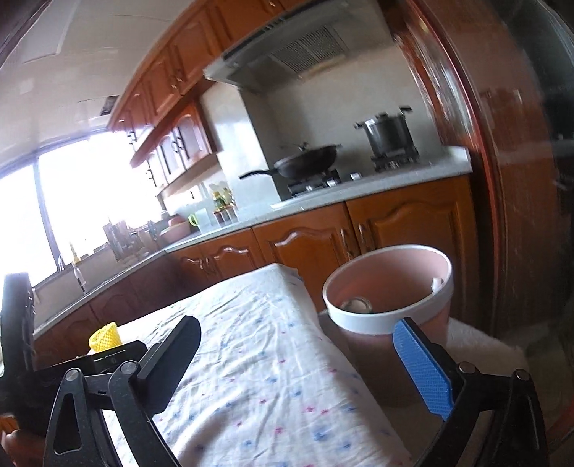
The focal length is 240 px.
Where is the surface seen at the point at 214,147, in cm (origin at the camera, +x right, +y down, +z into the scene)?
(-47.0, -56.0, 141.3)

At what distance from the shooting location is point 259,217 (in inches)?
40.39

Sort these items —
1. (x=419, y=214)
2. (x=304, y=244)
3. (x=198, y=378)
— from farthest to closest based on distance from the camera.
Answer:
(x=304, y=244) → (x=419, y=214) → (x=198, y=378)

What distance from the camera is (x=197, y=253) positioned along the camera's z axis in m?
1.377

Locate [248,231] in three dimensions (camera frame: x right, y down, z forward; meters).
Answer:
(-0.183, -0.008, 1.098)

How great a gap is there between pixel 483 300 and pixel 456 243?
0.285 meters

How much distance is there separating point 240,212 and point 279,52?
100.5 centimetres

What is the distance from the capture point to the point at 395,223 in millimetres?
752

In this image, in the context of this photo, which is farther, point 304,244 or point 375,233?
point 304,244

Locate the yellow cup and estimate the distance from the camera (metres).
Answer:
(104,336), 0.416 metres

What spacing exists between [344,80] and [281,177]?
69.6cm

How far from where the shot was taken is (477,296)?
658 millimetres

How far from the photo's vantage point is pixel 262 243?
1.077 m

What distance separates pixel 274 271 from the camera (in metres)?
0.582

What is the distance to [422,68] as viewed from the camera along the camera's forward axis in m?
0.817

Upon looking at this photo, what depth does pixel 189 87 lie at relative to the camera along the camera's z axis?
115.5 cm

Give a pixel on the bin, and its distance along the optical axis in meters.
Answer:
[386,324], 0.238 meters

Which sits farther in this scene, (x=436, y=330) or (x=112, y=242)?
(x=112, y=242)

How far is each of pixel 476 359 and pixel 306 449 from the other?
396mm
